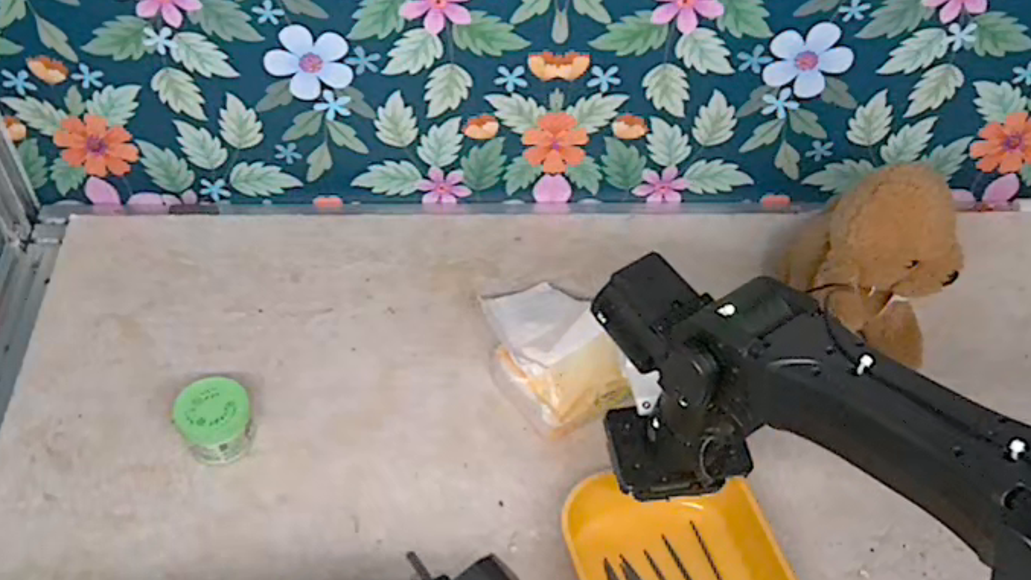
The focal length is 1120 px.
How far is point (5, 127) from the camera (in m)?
1.180
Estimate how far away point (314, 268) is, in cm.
117.8
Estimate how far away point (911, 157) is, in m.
1.213
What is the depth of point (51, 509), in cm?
100.5
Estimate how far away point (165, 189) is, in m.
1.253
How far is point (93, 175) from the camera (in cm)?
123.5
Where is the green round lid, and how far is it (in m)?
(213, 414), 1.005 m
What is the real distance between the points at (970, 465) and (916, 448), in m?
0.030
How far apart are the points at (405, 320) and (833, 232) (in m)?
0.428
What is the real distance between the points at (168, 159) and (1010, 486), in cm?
94.2
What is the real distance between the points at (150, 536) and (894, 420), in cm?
66.8
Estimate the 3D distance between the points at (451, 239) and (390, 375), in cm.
19.3
